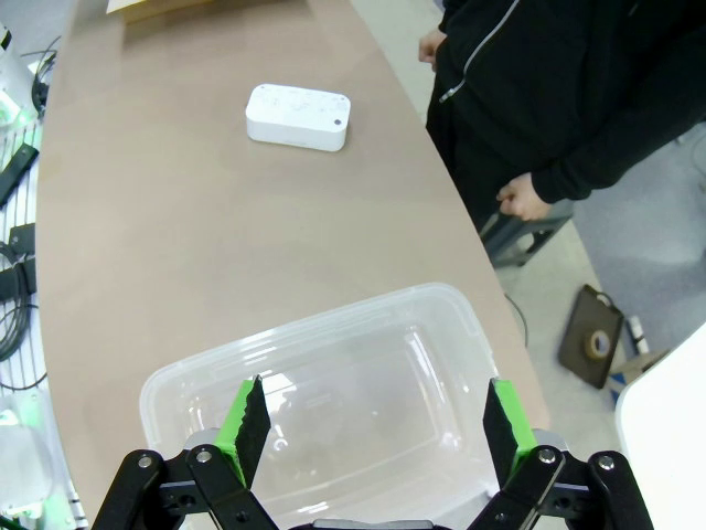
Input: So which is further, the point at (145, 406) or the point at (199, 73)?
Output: The point at (199, 73).
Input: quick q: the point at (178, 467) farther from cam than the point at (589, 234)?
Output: No.
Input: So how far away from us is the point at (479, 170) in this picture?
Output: Roughly 72.2cm.
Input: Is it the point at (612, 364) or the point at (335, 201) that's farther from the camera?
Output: The point at (612, 364).
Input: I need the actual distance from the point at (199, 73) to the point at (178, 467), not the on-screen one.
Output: Roughly 62.9cm.
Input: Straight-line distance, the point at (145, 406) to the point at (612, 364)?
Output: Roughly 180.5cm.
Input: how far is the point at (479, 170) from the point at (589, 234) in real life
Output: Roughly 131.4cm.
